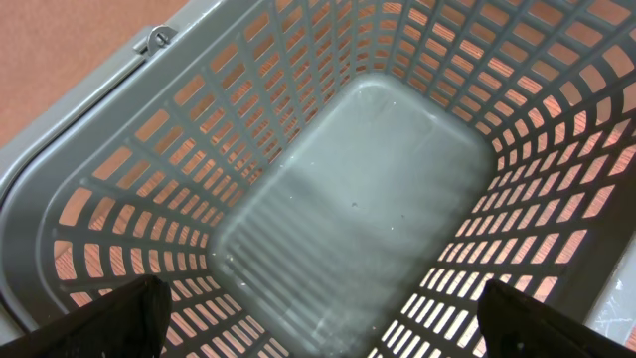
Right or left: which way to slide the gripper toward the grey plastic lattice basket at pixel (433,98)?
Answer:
right
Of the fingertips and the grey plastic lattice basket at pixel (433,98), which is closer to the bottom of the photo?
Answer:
the fingertips
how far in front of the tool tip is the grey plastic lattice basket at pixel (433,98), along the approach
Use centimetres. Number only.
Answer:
36.6
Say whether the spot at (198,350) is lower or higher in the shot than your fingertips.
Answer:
lower
